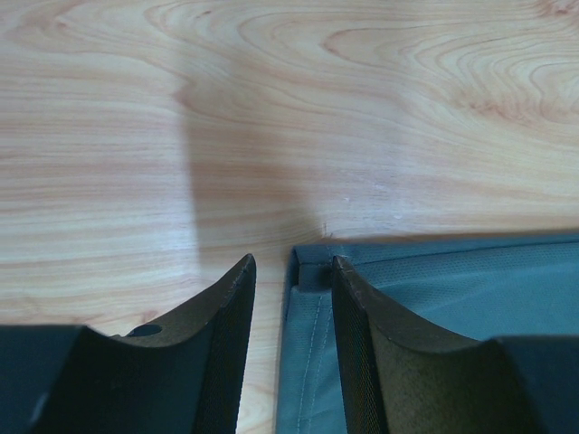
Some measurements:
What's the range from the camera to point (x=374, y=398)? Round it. I'd say 7 centimetres.
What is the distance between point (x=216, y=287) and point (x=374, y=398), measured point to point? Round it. Best guess: 6 centimetres.
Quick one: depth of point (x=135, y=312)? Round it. I'd say 16 centimetres.
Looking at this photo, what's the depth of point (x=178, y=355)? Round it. 5 centimetres from the camera.
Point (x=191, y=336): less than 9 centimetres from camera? Yes.
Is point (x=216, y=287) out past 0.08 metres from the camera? Yes.
